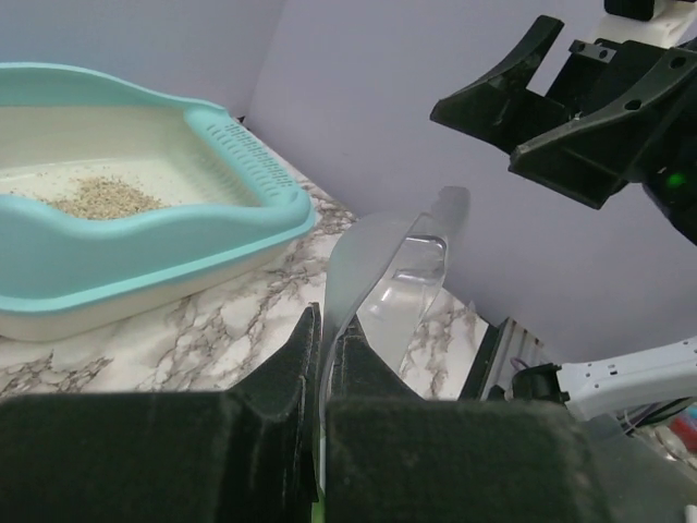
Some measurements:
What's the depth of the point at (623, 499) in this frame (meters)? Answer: 0.690 meters.
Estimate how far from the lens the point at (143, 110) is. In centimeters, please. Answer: 65.6 centimeters.
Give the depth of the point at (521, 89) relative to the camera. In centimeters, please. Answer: 33.2 centimeters.
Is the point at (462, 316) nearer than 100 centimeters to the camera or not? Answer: Yes.
